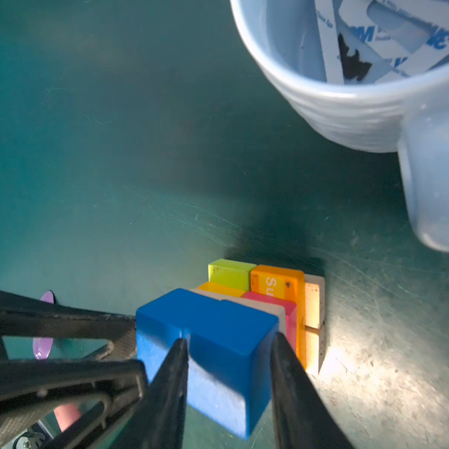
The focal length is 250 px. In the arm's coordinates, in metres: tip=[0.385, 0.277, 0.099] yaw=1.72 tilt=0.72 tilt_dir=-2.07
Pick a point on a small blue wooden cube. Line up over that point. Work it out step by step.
Small blue wooden cube: pixel (228, 332)
Where the gripper would land: (219, 349)
Gap right in the picture: about 0.002 m
Gap up in the picture: about 0.005 m
Picture right, in the arm's axes = (cos(yaw), sin(yaw)) = (cos(1.72), sin(1.72)) = (-0.149, 0.989)
Picture up, in the arm's axes = (-sin(yaw), cos(yaw)) = (-0.989, -0.149)
Move = gap right * picture right + gap up * picture up = 0.002 * (-0.149, 0.989) + 0.005 * (-0.989, -0.149) = (-0.005, 0.001) m
New position = tip + move = (0.385, 0.277) + (-0.005, 0.001) = (0.380, 0.278) m
Length of the move = sqrt((-0.005)^2 + 0.001^2) = 0.005 m
Lined up before moving (within 0.02 m)? 0.005 < 0.02, so yes
